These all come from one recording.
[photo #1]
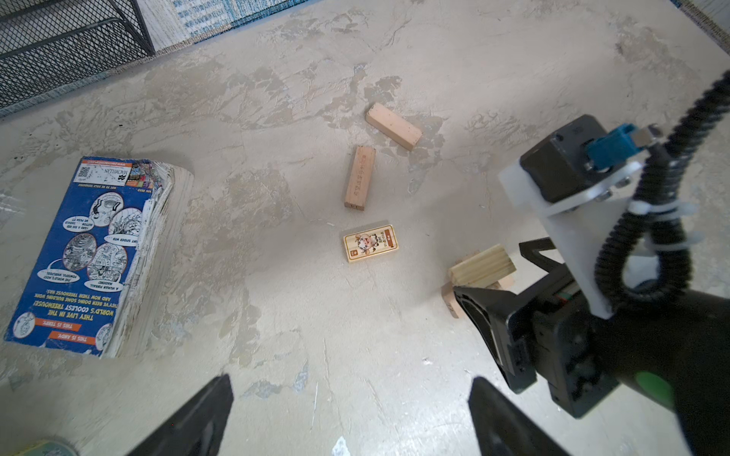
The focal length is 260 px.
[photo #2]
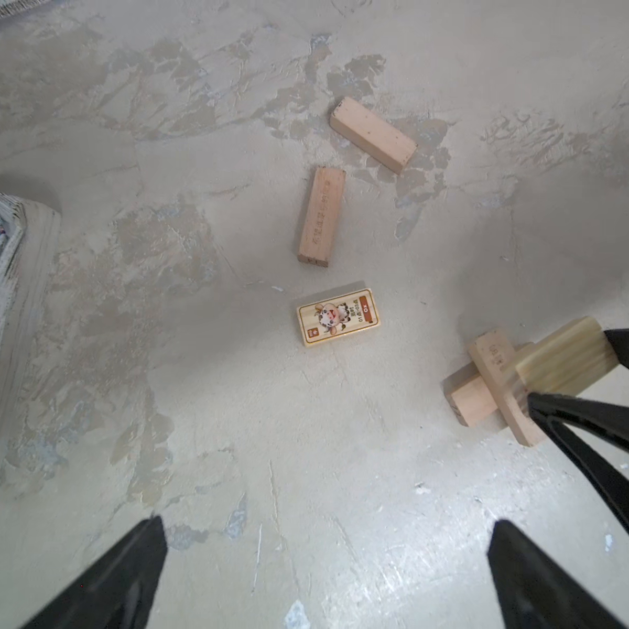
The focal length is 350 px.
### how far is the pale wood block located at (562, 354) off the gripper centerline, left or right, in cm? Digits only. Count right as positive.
13.1

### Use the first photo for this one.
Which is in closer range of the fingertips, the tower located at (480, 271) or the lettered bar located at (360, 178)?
tower

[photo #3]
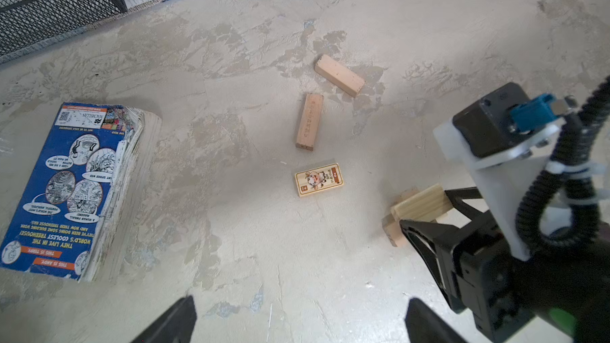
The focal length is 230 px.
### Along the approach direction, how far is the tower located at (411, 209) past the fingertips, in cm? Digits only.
13.7

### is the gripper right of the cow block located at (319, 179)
no

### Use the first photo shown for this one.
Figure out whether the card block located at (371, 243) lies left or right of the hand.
right

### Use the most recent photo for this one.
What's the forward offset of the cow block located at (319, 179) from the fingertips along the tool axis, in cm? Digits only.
18.7

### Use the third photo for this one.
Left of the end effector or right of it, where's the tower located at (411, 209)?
right

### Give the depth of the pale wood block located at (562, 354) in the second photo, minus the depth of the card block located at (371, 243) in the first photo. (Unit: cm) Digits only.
-10.0

